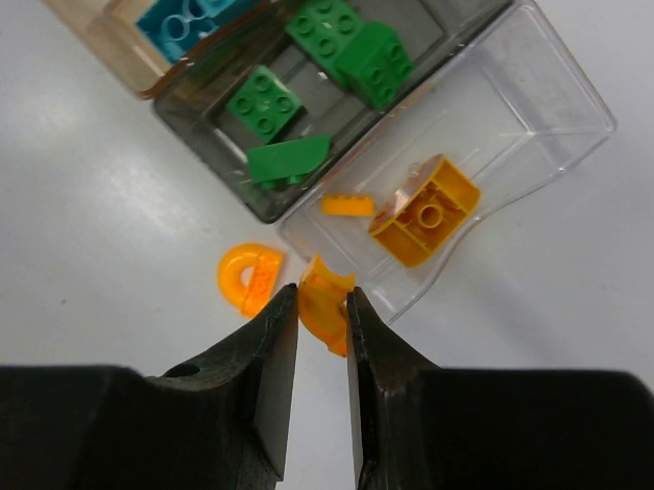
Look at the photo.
The camera is separated from the orange arch lego at column 250, row 275 by two hundred seventy-four millimetres.
The orange brick at column 428, row 210 has a depth from the camera of two hundred thirty-one millimetres.
Measured from the camera, the point at column 246, row 176 is two hundred twenty-eight millimetres away.
In camera coordinates, the point at column 538, row 230 has a depth of two hundred seventy-three millimetres.
Of the two, the small orange plate at column 347, row 205 and the curved orange lego at column 329, row 310, the farther is the small orange plate.
